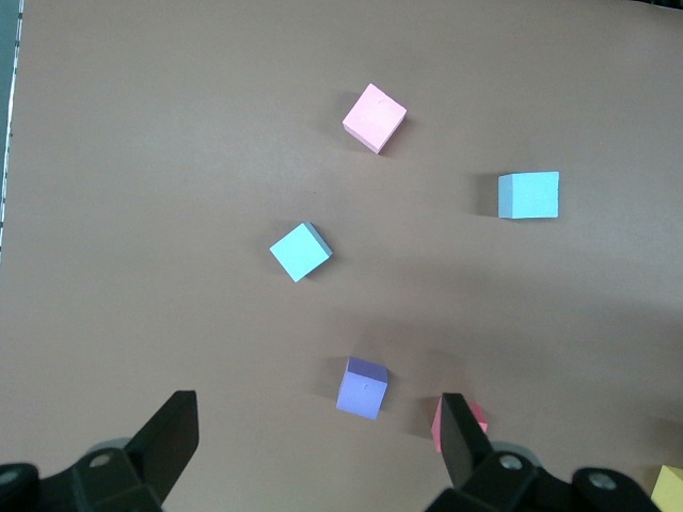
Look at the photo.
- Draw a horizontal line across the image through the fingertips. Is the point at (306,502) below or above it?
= below
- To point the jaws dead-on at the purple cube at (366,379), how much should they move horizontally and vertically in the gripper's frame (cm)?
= 4.1 to the right, 14.5 down
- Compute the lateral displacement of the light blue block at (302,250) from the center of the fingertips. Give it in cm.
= 4.9 to the left
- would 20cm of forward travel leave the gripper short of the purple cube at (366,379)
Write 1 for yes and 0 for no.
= 1
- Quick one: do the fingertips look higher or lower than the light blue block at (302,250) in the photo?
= lower
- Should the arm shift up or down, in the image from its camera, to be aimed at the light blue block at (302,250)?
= up
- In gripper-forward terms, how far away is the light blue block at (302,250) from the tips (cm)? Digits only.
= 41.3
